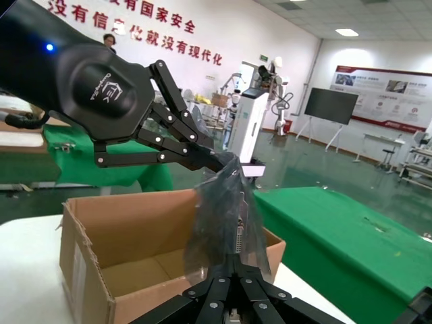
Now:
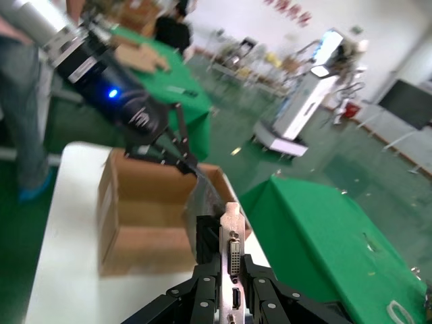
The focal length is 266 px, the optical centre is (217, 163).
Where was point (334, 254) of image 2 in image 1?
[355, 247]
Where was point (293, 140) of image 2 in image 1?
[249, 163]
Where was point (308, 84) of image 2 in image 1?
[245, 106]
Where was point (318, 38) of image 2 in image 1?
[234, 72]
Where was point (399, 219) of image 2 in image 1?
[367, 204]
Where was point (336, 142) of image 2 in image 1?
[285, 156]
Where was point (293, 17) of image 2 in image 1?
[207, 60]
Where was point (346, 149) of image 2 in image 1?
[295, 159]
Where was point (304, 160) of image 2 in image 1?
[265, 178]
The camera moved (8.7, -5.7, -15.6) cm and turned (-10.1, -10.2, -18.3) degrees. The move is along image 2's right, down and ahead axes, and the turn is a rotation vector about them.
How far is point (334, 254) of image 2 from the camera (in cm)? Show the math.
Same point in image 1: (355, 247)
Lens distortion: small
Corrected for the turn = (355, 247) rotated by (10.1, 10.2, 18.3) degrees = (382, 252)
Parallax in x = 382 - 334 = 48 px
Pixels from centre = 382 - 217 = 165 px
Depth = (focal length * move right - pixels from centre * move ahead) / parallax = (266 * 8.7 - 165 * (-15.6)) / 48 = (2314.2 - (-2574)) / 48 = 4888.2 / 48 = 101.8 cm
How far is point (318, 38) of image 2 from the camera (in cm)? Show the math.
Same point in image 1: (234, 72)
Lens distortion: small
Corrected for the turn = (234, 72) rotated by (10.1, 10.2, 18.3) degrees = (325, 31)
Parallax in x = 325 - 318 = 7 px, too small to triangulate
Depth by eye ~ 601.4 cm
